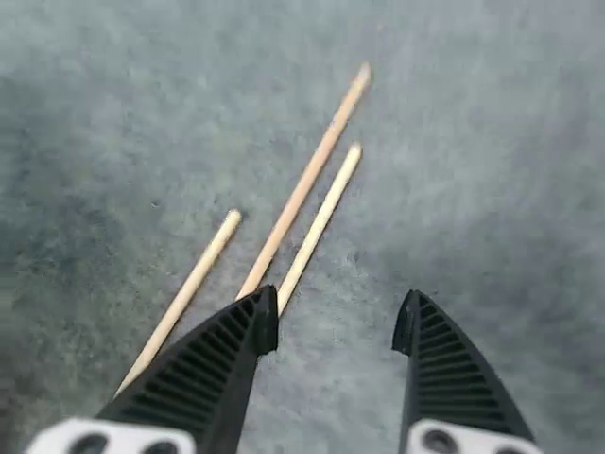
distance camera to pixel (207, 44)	23.4 centimeters
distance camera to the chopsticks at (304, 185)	21.0 centimeters
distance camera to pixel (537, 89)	21.1 centimeters
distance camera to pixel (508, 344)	19.0 centimeters
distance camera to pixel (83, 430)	7.2 centimeters
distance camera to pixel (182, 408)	8.4 centimeters
